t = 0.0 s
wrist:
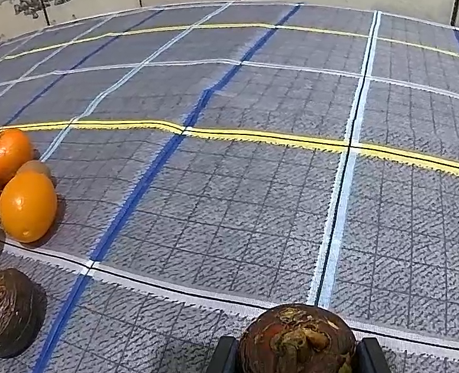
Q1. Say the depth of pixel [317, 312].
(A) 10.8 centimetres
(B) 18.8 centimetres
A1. A

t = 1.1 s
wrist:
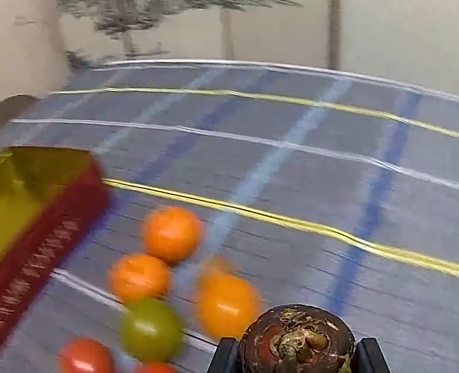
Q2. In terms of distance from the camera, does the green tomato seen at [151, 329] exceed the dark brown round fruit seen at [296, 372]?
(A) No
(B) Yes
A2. B

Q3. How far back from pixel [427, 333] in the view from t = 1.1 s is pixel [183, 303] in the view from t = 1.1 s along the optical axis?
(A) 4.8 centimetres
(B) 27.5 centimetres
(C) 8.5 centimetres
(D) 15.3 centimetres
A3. A

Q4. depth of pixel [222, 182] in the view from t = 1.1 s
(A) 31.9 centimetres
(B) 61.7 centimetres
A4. A

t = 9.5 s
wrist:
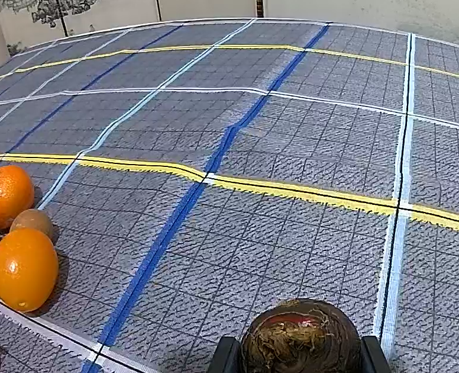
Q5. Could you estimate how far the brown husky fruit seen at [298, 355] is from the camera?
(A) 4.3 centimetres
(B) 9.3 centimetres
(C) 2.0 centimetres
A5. B

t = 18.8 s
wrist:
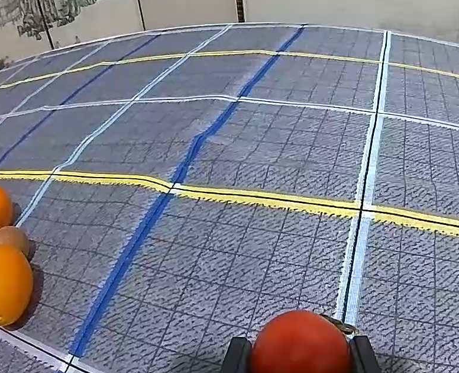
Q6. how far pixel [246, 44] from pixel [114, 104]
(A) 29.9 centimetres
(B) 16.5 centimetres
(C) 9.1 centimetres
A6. B

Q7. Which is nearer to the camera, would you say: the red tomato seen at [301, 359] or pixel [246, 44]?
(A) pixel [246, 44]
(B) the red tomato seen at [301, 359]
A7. B

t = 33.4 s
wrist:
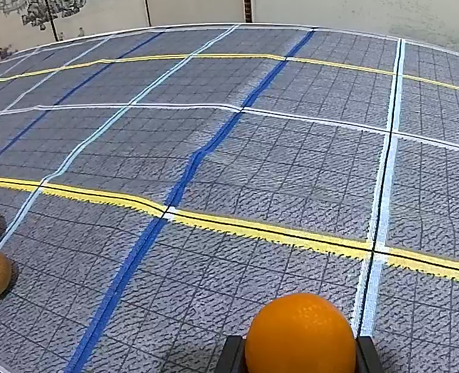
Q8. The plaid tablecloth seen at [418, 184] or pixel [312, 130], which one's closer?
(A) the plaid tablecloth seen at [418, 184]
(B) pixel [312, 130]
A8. A

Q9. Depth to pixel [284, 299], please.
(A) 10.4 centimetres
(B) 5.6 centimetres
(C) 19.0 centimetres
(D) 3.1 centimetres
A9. A

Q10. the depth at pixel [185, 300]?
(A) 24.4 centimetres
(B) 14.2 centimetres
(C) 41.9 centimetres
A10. B

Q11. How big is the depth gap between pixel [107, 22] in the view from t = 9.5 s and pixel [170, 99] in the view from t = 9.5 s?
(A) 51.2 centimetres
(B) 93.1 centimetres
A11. B

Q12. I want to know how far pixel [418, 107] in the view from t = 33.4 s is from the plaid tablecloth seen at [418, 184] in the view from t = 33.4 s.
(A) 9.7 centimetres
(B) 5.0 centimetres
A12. A

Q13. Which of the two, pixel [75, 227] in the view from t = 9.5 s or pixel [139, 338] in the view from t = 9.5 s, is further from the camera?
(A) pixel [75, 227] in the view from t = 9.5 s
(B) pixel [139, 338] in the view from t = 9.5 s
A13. A

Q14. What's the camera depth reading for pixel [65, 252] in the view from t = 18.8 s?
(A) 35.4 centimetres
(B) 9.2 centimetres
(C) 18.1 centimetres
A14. C

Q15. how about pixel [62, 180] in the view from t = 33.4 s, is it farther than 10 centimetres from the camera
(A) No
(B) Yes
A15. B

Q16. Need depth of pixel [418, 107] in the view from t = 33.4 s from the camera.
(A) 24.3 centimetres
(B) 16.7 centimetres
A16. A

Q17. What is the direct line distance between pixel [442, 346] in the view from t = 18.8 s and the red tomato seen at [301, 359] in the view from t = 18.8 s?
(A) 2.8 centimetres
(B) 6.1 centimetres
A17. B

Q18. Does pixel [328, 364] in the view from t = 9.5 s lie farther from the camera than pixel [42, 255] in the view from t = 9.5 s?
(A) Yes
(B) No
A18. B

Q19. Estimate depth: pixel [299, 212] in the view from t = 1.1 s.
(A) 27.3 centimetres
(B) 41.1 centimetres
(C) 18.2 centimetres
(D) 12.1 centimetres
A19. A

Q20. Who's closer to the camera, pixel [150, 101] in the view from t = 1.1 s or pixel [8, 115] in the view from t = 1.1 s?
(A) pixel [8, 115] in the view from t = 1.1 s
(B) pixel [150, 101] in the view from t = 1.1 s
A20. B

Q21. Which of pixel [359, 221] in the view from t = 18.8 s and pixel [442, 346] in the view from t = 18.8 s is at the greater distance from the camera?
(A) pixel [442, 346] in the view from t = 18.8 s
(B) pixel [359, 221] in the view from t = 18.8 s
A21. B

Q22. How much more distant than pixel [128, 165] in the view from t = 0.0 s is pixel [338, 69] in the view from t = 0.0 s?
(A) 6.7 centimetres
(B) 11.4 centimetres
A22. A

